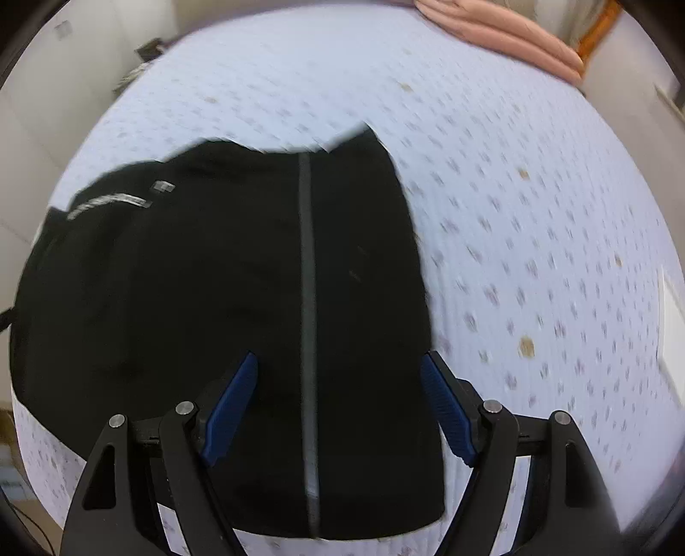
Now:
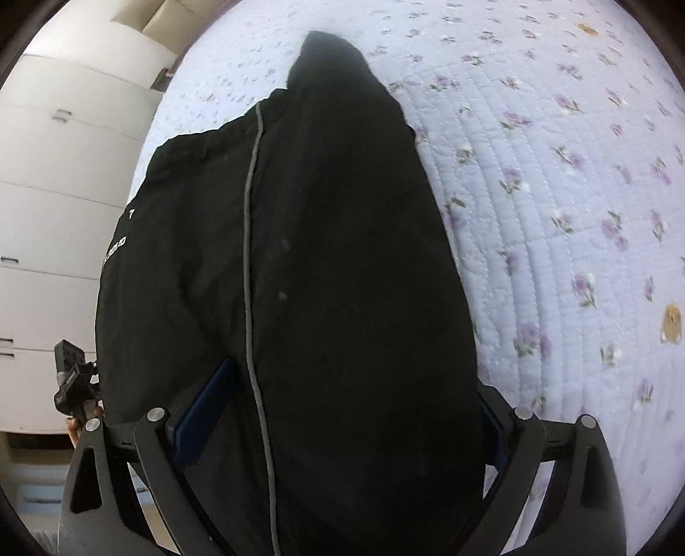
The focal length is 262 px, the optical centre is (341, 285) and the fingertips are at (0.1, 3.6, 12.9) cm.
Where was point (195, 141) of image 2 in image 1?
[241, 153]
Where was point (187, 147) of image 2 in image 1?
[233, 154]
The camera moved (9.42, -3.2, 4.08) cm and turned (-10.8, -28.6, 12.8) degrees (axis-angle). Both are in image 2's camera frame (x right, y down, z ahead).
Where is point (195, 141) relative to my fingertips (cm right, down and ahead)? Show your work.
In image 1: (241, 153)
Lens distortion: too large to triangulate
Depth by eye: about 15.3 cm
Right of the camera: about -10.9 cm
Down from the camera: about -10.9 cm
Offset = (right, down, depth) - fingertips = (-10.9, -10.9, 15.3) - (0.1, 3.6, 12.9) = (-11.0, -14.5, 2.4) cm
Would closing now pinch that exact spot? no
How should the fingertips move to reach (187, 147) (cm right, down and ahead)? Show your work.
In image 1: (233, 154)
Lens distortion: too large to triangulate
Depth by eye: about 15.2 cm
Right of the camera: about -11.6 cm
Down from the camera: about -10.5 cm
Offset = (right, down, depth) - fingertips = (-11.6, -10.5, 15.2) - (0.1, 3.6, 12.9) = (-11.7, -14.1, 2.3) cm
Would closing now pinch that exact spot? no
